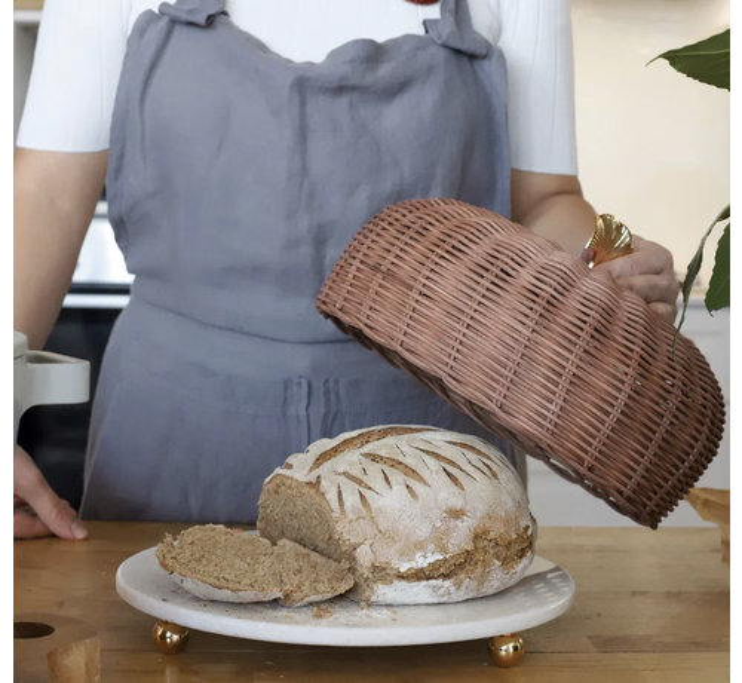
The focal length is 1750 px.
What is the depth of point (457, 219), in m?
1.238
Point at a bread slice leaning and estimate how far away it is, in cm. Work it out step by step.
Location: (250, 567)
Edge pixels: (156, 553), (352, 584)
Apparent span = √((352 − 156)² + (584 − 553)²) = 198 px
Physical span ≈ 13.2 cm
Distance = focal length × physical span ÷ apparent span = 1750 × 13.2 ÷ 198 = 116.7 cm
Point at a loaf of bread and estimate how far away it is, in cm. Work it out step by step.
Location: (404, 514)
Edge pixels: (264, 487), (534, 535)
Apparent span = √((534 − 264)² + (535 − 487)²) = 274 px
Physical span ≈ 18.9 cm
Distance = focal length × physical span ÷ apparent span = 1750 × 18.9 ÷ 274 = 120.7 cm
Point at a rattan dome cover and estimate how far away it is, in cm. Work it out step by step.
Location: (533, 348)
Edge pixels: (355, 238), (708, 461)
Apparent span = √((708 − 355)² + (461 − 238)²) = 418 px
Physical span ≈ 28.1 cm
Distance = focal length × physical span ÷ apparent span = 1750 × 28.1 ÷ 418 = 117.6 cm
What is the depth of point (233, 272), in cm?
170.0
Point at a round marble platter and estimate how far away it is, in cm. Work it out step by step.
Location: (347, 615)
Edge pixels: (116, 588), (566, 610)
Apparent span = √((566 − 116)² + (610 − 588)²) = 451 px
Physical span ≈ 29.3 cm
Distance = focal length × physical span ÷ apparent span = 1750 × 29.3 ÷ 451 = 113.7 cm
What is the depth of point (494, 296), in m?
1.173
